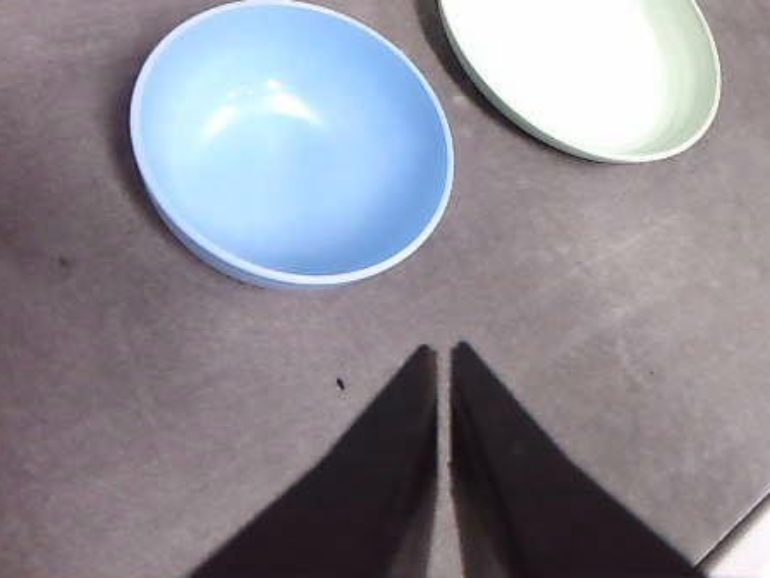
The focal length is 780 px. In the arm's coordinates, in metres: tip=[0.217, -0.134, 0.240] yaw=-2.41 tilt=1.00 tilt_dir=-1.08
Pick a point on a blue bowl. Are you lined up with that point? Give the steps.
Blue bowl: at (293, 140)
Spot straight below the gripper: (248, 569)
Error right in the picture ≈ -0.008 m (as if seen from straight overhead; perspective puts the point's pixel right of the landing spot)
Error up in the picture ≈ 0.182 m
Picture right, in the arm's axes = (cos(yaw), sin(yaw)) = (cos(-2.41), sin(-2.41)) = (-0.744, -0.668)
Picture up, in the arm's axes = (-sin(yaw), cos(yaw)) = (0.668, -0.744)
Move = error right × picture right + error up × picture up = -0.008 × (-0.744, -0.668) + 0.182 × (0.668, -0.744) = (0.128, -0.130) m
Goal = tip + move = (0.217, -0.134) + (0.128, -0.130) = (0.345, -0.264) m
Length of the move = √(0.128² + (-0.130)²) = 0.182 m
Lined up (within 0.02 m)? 0.182 ≥ 0.02, so no
